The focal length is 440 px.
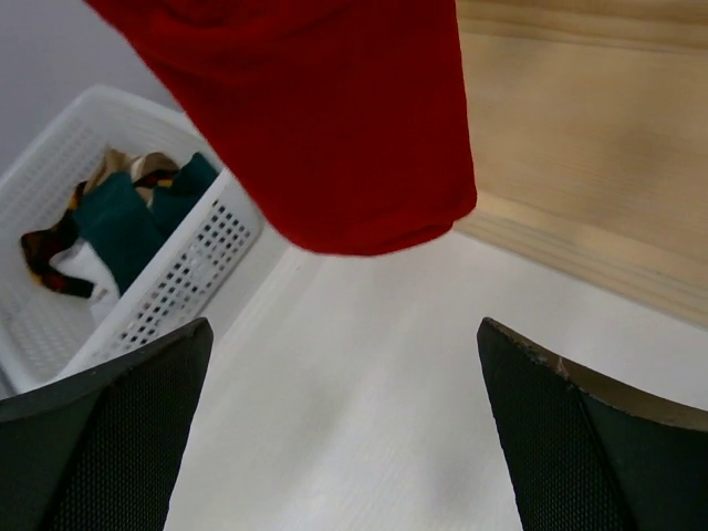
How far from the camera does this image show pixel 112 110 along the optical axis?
0.536 metres

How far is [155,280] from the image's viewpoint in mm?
341

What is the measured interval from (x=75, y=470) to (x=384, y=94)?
113mm

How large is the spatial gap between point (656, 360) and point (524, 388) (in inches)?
8.46

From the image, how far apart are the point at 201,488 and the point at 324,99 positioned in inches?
13.57

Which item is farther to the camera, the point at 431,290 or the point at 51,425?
the point at 431,290

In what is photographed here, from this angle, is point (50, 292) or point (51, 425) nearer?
point (51, 425)

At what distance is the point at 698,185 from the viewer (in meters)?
0.303

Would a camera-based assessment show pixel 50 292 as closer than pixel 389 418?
No

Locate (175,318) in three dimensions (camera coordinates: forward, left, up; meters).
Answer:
(0.402, 0.166, -0.045)

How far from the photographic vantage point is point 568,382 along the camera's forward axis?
9.4 cm

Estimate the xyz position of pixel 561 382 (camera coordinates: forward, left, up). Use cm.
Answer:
(9.4, -4.6, -2.5)

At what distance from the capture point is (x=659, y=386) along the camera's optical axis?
0.263m

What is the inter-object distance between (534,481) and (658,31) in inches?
16.05

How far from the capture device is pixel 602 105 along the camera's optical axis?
0.362 m

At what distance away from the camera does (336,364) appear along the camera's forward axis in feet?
1.164

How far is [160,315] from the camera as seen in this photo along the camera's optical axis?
38.3 cm

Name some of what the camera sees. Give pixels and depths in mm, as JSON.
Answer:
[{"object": "red sock", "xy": [321, 122], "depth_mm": 124}]
